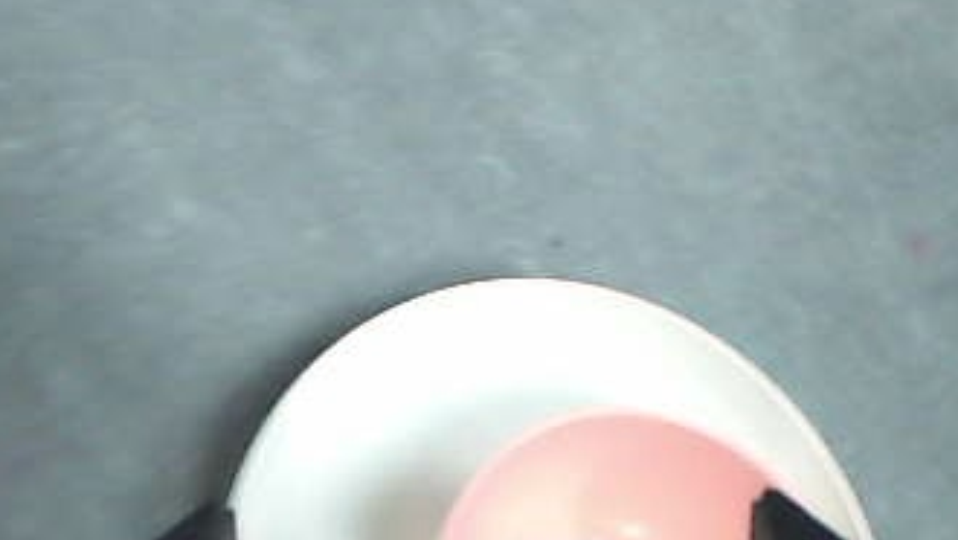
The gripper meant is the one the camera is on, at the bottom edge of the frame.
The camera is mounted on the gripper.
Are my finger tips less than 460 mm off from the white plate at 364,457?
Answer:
Yes
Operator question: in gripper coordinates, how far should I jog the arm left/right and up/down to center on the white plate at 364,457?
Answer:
Left: 42 mm, then down: 137 mm
